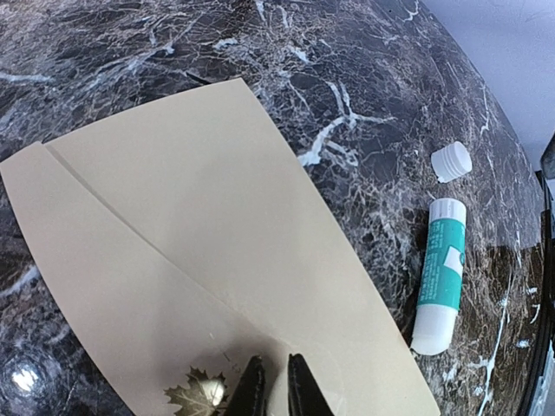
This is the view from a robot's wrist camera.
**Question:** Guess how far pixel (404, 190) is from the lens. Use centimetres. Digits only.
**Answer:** 16.3

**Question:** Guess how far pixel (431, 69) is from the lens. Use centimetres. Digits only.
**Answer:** 25.2

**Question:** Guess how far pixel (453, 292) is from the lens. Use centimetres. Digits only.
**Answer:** 12.9

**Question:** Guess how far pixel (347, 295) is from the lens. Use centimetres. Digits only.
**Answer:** 12.1

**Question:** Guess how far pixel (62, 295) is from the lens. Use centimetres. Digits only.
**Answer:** 7.5

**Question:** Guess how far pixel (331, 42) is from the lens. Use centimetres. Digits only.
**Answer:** 17.9

